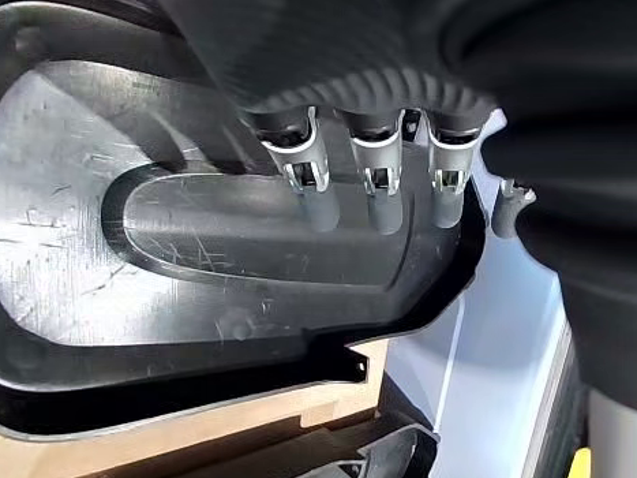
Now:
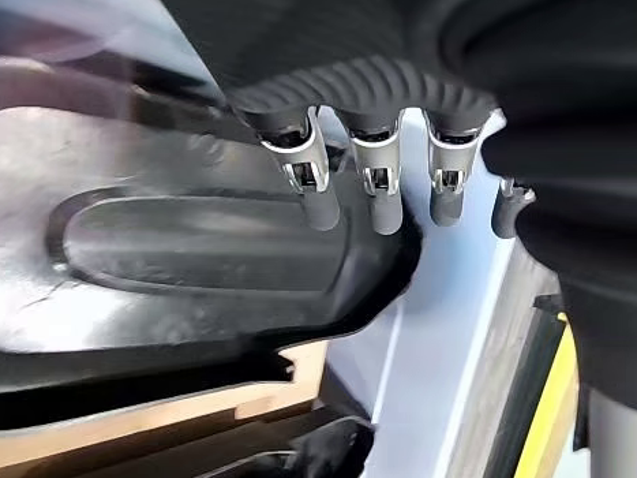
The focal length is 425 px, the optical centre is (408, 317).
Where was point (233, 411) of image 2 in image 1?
[298, 419]
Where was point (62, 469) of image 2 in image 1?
out of view
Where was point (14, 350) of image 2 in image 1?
[69, 344]
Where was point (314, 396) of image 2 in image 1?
[376, 404]
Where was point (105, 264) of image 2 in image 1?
[164, 249]
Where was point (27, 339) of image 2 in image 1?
[84, 332]
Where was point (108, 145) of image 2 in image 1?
[163, 111]
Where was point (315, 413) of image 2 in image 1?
[379, 421]
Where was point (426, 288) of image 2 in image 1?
[489, 283]
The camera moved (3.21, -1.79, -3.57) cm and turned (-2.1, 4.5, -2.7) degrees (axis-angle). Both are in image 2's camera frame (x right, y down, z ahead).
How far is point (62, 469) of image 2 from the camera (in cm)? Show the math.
In image 1: out of view, so can't triangulate
Estimated depth ≈ 25.9 cm
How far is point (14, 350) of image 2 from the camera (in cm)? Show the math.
In image 1: (69, 344)
Lens distortion: small
With the camera's turn undone = (69, 344) rotated by (2.1, -4.5, 2.7) degrees = (10, 312)
Shift in y = 312 - 350 = -38 px
Pixels from centre = 312 - 317 = -5 px
Depth = (focal length × move down - pixels from centre × move ahead) / shift = (425 × (-1.79) - (-5) × (-3.57)) / (-38) = (-760.75 - 17.85) / (-38) = -778.6 / (-38) = 20.5 cm
